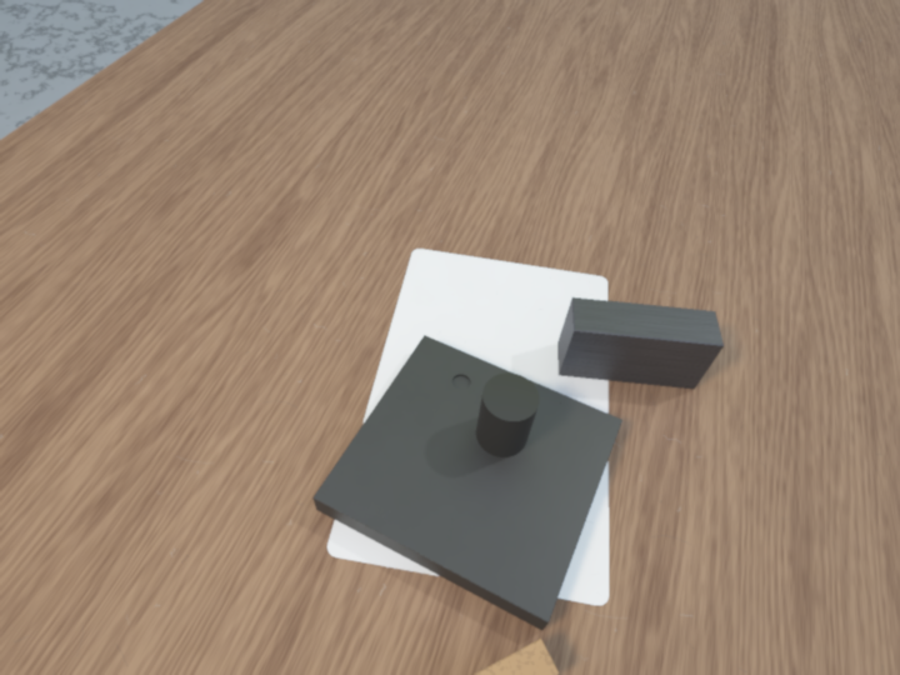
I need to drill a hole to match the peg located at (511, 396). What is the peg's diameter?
4.1 centimetres.

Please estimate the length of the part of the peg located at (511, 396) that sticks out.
5.5 centimetres.

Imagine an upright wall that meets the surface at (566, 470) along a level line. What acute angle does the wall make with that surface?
90 deg.

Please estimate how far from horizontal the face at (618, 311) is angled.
0 deg.

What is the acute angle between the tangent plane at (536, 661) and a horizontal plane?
0 deg.

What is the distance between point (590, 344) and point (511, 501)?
14.8 centimetres.

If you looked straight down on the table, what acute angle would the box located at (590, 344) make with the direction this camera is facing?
89 deg.

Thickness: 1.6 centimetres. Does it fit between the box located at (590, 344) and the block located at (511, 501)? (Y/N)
Y.

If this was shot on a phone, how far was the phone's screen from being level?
38 deg.

